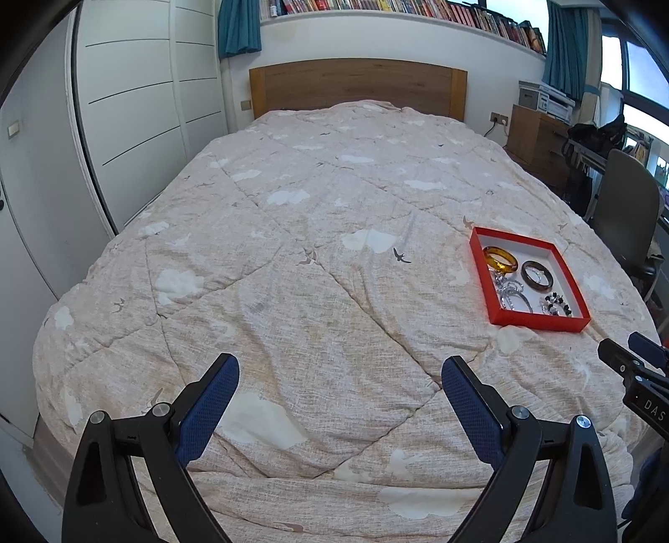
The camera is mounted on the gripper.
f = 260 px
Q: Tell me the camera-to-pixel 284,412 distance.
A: 0.249 m
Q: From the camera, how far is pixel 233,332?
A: 0.322 m
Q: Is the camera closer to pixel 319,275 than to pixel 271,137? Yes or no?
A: yes
